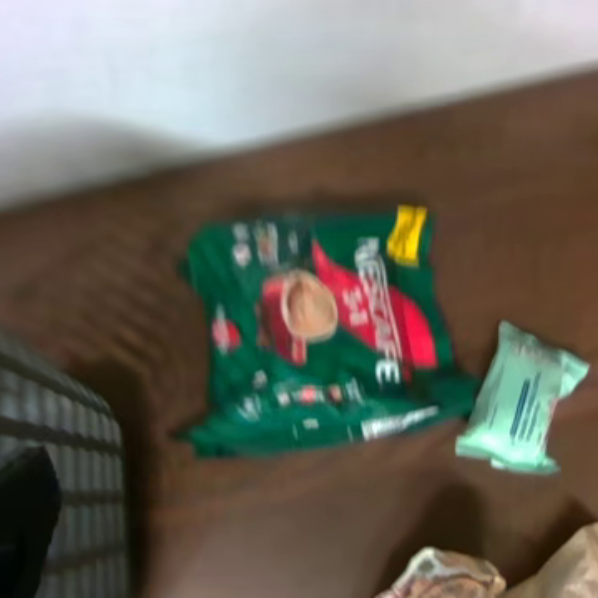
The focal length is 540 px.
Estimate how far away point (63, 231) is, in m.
0.55
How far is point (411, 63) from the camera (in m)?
0.52
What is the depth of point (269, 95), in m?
0.52
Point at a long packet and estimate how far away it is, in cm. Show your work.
Pixel: (537, 372)
Edges: (502, 467), (547, 346)
Span in the image = √((547 - 502)² + (467 - 346)²) = 129 px
Actual span ≈ 11.4 cm
Distance = focal length · actual span / span in the image = 540 · 11.4 / 129 = 47.7 cm
